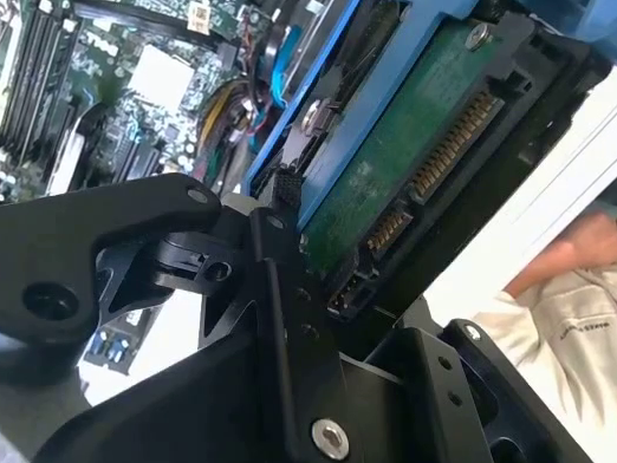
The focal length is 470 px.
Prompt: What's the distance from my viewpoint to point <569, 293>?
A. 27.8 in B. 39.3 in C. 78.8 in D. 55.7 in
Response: A

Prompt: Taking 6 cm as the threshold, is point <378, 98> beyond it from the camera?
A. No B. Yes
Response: B

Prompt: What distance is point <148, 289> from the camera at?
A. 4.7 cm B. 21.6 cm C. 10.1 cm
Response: C

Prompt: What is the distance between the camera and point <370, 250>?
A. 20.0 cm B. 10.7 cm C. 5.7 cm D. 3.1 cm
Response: B

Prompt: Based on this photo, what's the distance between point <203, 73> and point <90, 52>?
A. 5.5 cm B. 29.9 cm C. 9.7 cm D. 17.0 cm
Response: C

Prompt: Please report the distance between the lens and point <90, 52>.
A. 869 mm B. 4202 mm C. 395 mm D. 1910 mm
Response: C

